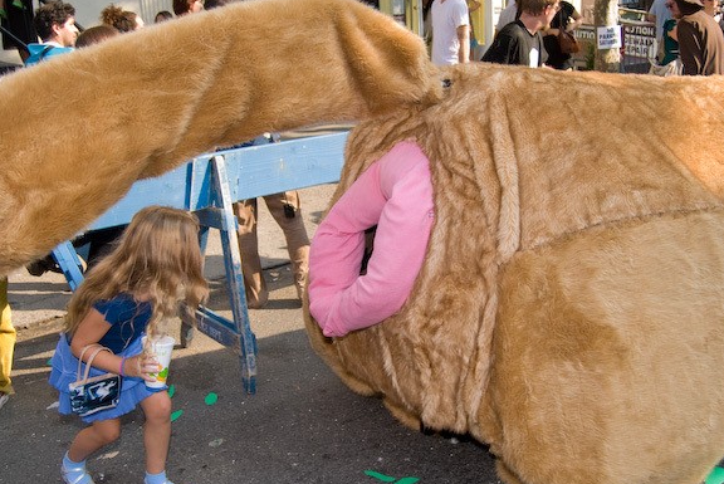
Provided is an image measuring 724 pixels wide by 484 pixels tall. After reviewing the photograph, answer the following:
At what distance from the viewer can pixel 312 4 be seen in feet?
8.02

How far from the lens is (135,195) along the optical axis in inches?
149

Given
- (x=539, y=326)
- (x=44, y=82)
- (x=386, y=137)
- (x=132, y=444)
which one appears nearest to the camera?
(x=44, y=82)

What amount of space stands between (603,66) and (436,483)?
7650 millimetres

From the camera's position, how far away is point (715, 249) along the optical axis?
2.66 meters

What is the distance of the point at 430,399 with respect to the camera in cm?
277

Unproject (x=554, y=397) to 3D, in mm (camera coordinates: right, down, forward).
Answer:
(620, 500, 2479)

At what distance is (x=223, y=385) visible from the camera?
4255mm

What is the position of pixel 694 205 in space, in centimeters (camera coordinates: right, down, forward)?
(116, -13, 270)

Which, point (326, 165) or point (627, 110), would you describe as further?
point (326, 165)

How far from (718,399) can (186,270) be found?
1.99 metres

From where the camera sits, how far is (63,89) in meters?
2.12

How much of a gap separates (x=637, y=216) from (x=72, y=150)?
1.78m

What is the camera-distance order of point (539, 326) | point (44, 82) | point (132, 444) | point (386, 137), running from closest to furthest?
1. point (44, 82)
2. point (539, 326)
3. point (386, 137)
4. point (132, 444)

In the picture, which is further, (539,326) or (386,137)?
(386,137)

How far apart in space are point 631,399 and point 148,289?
179cm

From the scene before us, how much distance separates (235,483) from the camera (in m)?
3.32

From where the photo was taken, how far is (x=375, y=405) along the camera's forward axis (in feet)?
12.8

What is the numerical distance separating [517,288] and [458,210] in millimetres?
337

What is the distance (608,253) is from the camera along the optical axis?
2.54m

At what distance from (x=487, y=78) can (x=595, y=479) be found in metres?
1.42

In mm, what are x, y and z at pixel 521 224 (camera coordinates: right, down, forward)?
(527, -58, 2565)

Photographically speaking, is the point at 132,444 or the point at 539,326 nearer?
the point at 539,326
